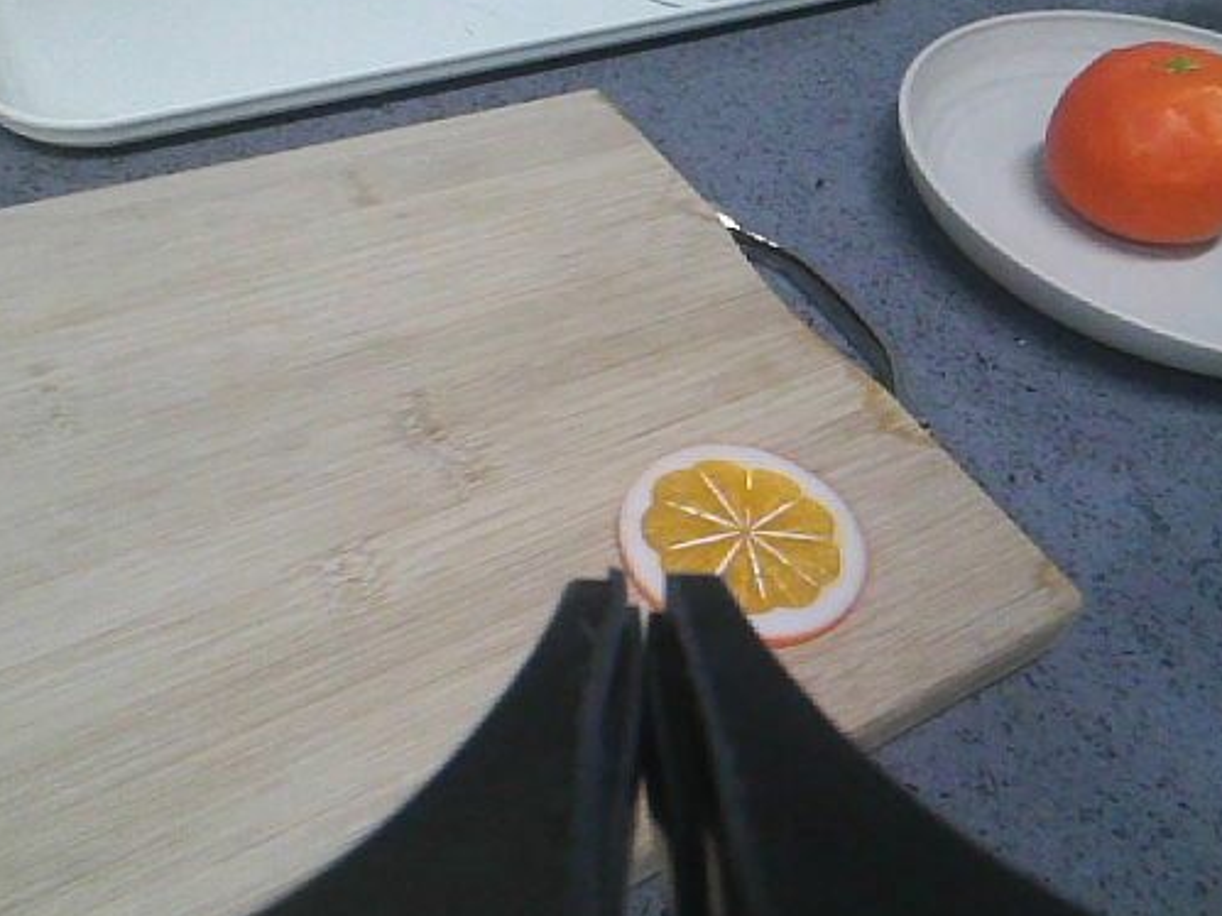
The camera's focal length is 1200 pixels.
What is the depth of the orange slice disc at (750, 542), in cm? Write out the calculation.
Actual span ≈ 5.9 cm
Edges: (625, 502), (863, 578)
Apparent span = √((863 - 625)² + (578 - 502)²) = 250 px
Depth = focal length · actual span / apparent span = 1200 · 5.9 / 250 = 28.3 cm
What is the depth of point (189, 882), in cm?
21.7
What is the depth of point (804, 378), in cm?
33.0
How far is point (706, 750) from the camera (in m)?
0.09
